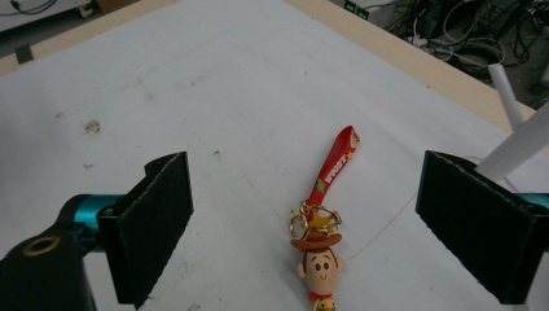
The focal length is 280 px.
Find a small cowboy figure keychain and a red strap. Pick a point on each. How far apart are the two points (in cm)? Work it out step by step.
Small cowboy figure keychain: at (321, 266), depth ≈ 20.8 cm
Red strap: at (347, 139), depth ≈ 27.9 cm
Offset across the image ≈ 10.5 cm
Depth offset = 27.9 − 20.8 = 7.1 cm
Straight-line distance = √(offset across the image² + depth offset²) = √(10.5² + 7.1²) = 12.7 cm
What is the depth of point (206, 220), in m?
0.26
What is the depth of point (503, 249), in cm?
6.7
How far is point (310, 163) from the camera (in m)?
0.28
